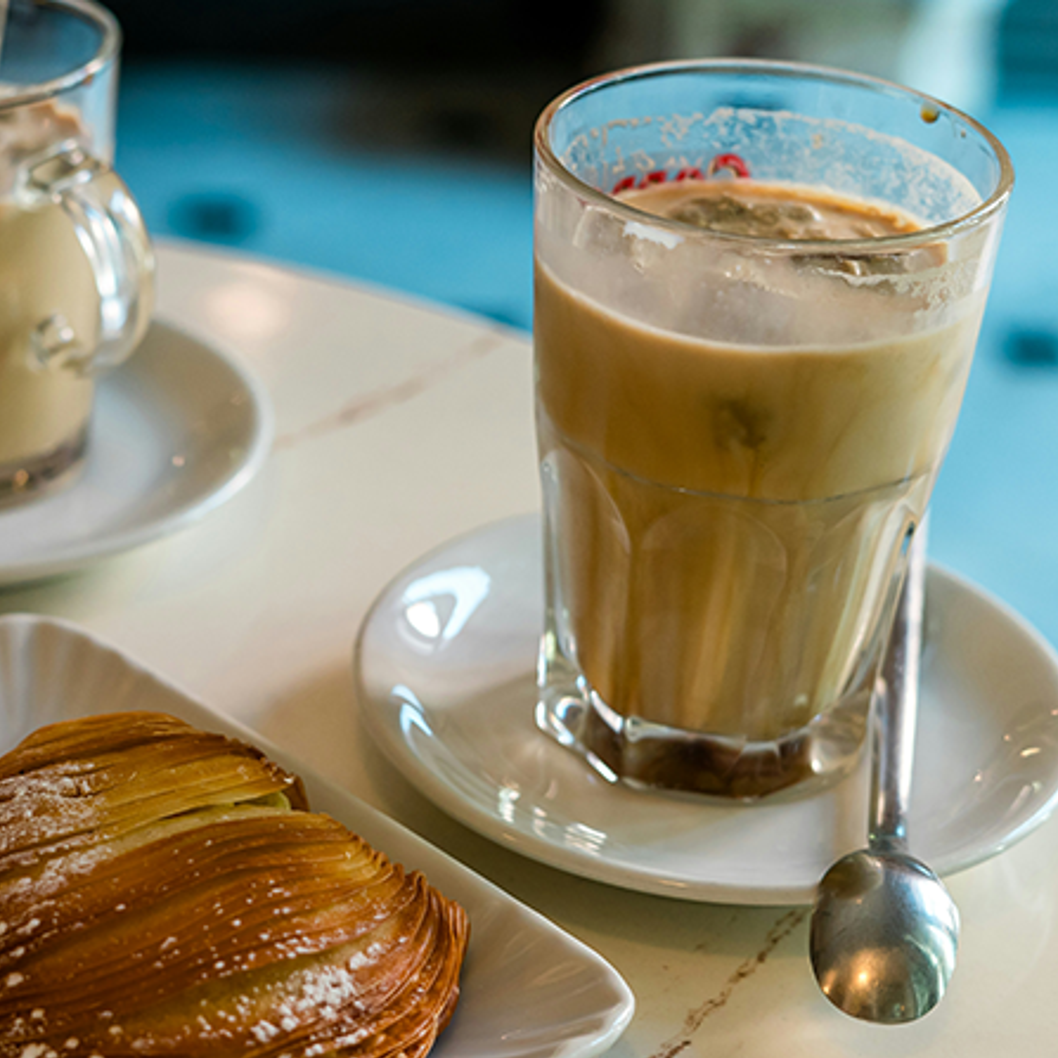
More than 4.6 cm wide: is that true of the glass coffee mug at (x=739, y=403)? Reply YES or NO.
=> YES
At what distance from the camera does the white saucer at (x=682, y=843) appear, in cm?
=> Approx. 46.6 cm
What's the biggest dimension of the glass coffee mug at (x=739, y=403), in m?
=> Approx. 0.138 m
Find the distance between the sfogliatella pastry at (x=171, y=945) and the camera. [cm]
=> Approx. 40.0 cm
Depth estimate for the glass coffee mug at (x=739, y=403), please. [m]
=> Approx. 0.453 m
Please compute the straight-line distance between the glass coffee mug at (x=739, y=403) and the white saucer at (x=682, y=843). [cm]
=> Approx. 8.2 cm
